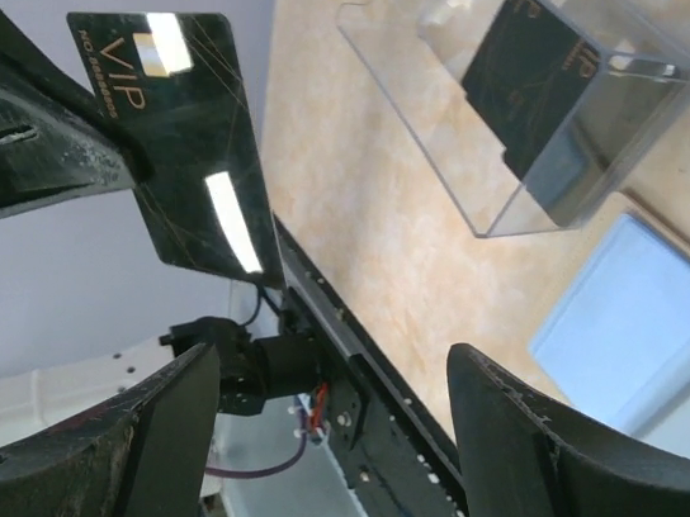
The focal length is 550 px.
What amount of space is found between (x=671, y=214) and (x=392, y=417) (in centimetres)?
28.2

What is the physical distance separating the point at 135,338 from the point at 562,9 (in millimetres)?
752

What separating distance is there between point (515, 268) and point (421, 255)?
0.095m

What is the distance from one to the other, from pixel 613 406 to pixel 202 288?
2.234 ft

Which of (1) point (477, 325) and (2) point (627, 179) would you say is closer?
(2) point (627, 179)

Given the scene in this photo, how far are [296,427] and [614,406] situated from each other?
1.425 ft

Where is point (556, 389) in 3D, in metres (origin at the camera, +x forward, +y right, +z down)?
(0.295, 0.115, 0.072)

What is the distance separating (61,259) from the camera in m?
0.730

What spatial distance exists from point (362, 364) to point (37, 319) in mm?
517

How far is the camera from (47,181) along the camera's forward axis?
18.2cm

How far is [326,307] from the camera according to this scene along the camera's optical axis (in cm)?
55.1

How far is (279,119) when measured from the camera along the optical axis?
637mm

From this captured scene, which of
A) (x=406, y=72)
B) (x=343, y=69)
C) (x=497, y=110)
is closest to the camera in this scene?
(x=497, y=110)

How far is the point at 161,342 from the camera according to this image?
492mm

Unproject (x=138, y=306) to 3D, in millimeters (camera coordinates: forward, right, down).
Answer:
(816, -307, 71)

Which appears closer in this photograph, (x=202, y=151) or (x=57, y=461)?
(x=57, y=461)

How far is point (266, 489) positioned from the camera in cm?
75.4

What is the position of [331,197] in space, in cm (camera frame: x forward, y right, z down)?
(52.9, -1.3, -5.8)

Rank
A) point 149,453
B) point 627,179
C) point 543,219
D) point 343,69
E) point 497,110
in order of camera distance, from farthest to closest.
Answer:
point 343,69 > point 497,110 > point 543,219 > point 627,179 > point 149,453

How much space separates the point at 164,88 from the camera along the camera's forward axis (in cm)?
15.1

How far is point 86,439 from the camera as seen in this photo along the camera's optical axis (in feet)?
0.267

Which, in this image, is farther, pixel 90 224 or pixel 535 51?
pixel 90 224

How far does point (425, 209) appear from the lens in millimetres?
394
